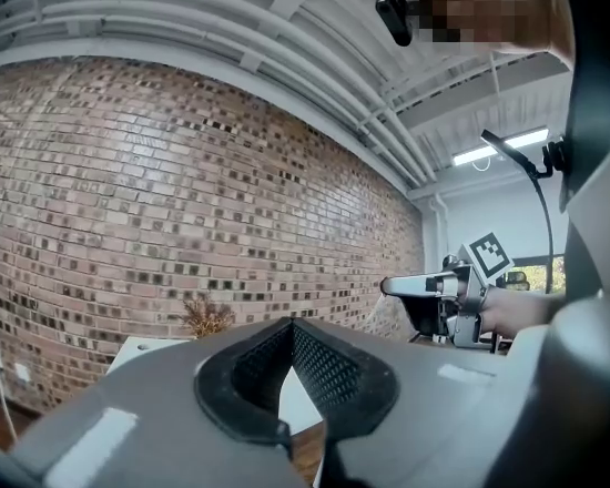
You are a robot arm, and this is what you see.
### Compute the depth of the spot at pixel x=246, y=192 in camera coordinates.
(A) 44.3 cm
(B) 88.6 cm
(B) 88.6 cm

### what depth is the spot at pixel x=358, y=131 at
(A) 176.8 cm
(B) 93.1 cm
(A) 176.8 cm

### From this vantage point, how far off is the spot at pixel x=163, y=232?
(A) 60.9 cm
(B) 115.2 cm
(A) 60.9 cm

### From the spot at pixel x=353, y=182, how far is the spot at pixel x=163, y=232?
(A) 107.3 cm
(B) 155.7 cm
(B) 155.7 cm

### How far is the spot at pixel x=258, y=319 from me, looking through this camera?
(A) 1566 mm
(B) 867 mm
(B) 867 mm

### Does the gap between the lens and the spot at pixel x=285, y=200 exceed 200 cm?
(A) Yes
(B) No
(B) No

